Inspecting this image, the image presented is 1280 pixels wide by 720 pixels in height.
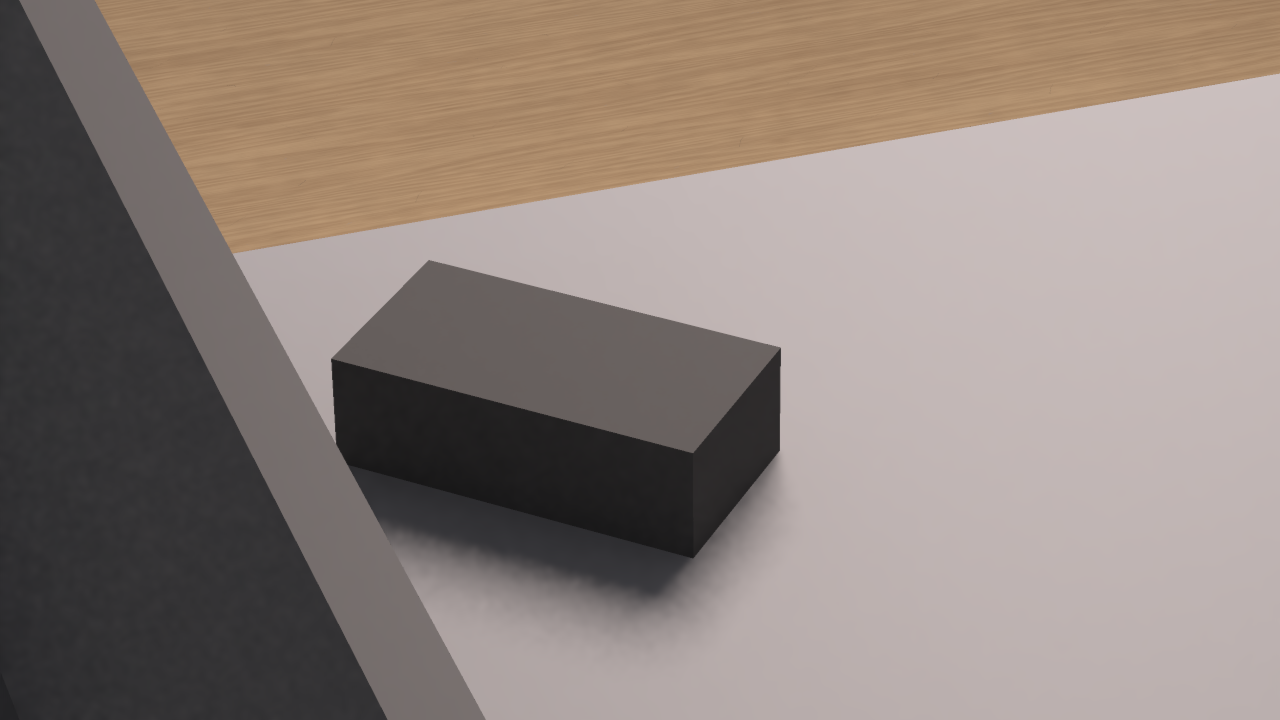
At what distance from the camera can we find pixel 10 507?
66.6 cm

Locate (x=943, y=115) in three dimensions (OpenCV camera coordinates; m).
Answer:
(0.197, -0.159, 2.767)

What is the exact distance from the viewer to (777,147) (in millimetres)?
2735

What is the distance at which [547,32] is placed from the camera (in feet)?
9.406

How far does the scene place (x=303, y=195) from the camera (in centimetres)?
268.9

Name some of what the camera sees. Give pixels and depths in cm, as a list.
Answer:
- block (558,406): 74.8 cm

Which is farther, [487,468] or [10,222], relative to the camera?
[487,468]

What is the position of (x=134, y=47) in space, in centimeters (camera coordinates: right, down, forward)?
(-33.9, -20.9, 285.5)

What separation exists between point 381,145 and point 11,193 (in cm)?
214.4

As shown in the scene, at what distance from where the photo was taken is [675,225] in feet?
2.763

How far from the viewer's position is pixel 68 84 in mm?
544

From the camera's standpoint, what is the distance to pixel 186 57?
2.842 meters

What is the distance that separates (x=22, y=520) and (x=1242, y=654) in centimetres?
21.0

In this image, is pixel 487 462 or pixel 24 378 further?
pixel 487 462

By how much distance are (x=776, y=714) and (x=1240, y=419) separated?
124 millimetres

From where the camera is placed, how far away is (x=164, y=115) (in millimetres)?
2777

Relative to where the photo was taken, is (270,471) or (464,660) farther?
(464,660)

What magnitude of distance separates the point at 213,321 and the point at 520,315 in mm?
278
